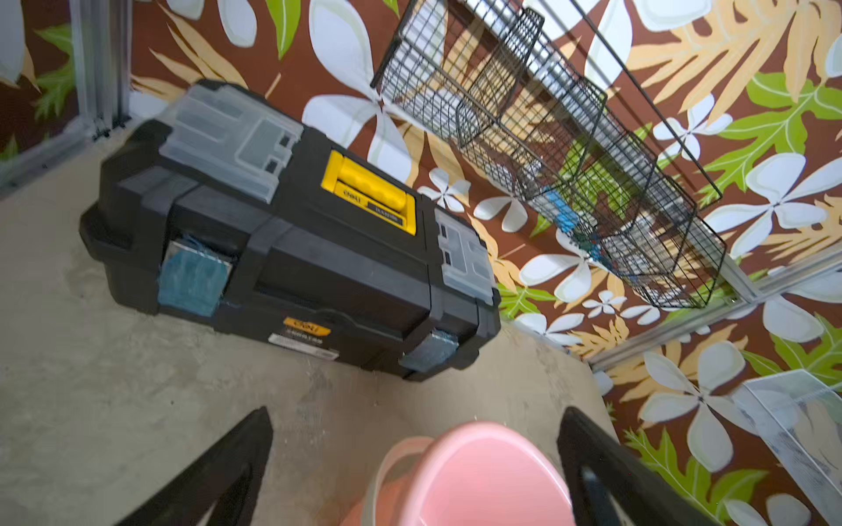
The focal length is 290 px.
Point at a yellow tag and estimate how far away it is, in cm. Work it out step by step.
Pixel: (320, 331)
Endpoints: (285, 319), (328, 334)
Size in the image = sqrt((328 - 285)**2 + (334 - 319)**2) = 46 px
Real size ~ 4.9 cm
Depth = focal length * real size / size in the image = 290 * 4.9 / 46 = 30.9 cm
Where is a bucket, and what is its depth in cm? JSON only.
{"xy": [483, 477], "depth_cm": 26.9}
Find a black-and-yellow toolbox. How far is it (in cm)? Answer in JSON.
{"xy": [247, 231], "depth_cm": 23.7}
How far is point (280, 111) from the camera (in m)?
0.33
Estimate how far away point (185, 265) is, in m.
0.24
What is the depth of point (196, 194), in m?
0.22
